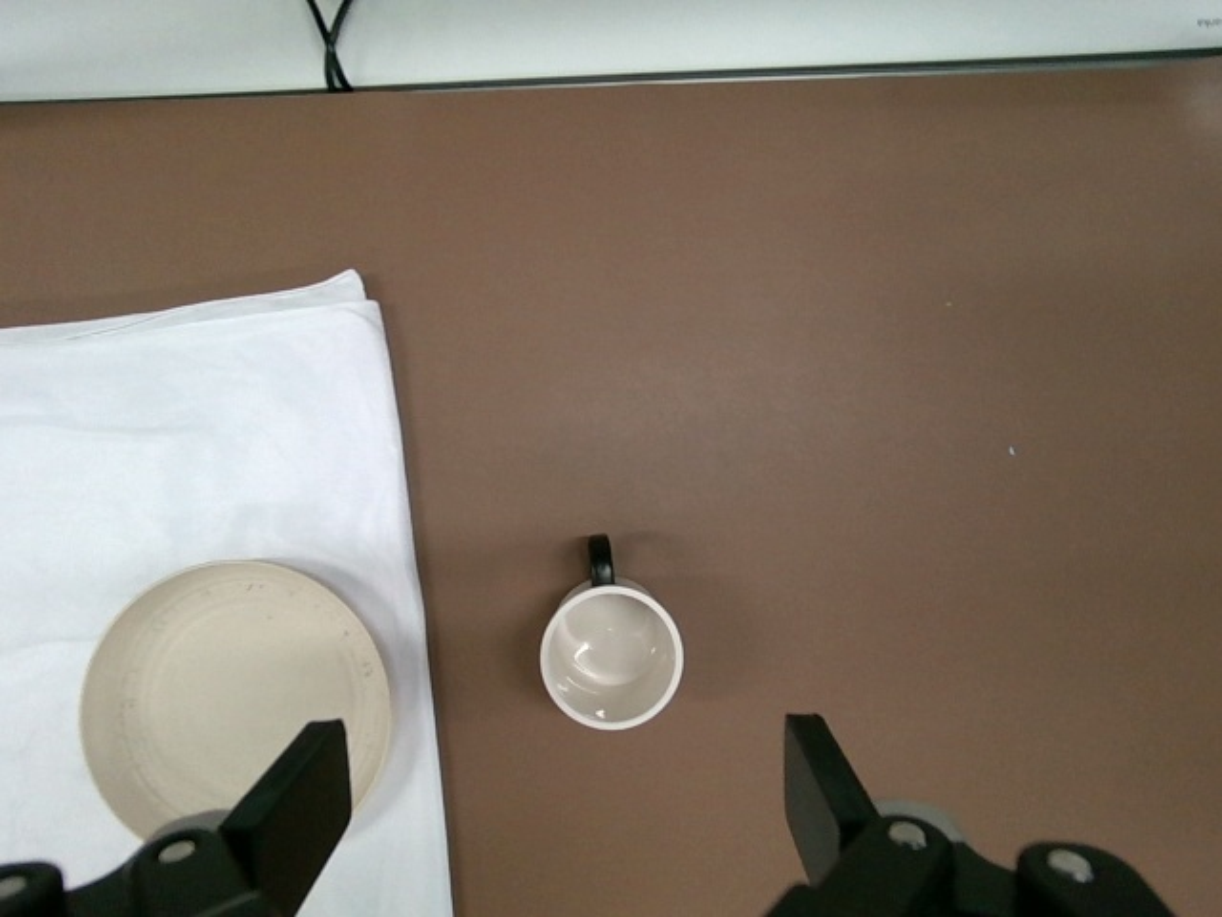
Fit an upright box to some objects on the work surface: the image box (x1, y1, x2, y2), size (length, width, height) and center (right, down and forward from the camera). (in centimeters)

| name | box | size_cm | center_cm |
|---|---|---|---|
| white mug | [540, 535, 684, 730] | [12.2, 9.6, 8.1] | [0.4, 13.0, 53.3] |

